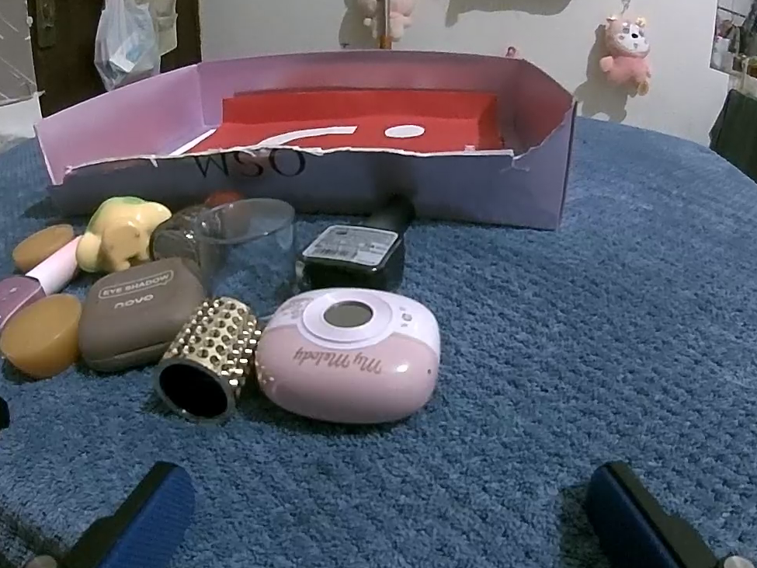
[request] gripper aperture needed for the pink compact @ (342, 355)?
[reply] To grasp the pink compact @ (342, 355), the gripper must open about 5.0 cm.
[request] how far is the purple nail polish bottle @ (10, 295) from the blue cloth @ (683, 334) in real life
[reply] Between the blue cloth @ (683, 334) and the purple nail polish bottle @ (10, 295), the distance is 27.7 cm.
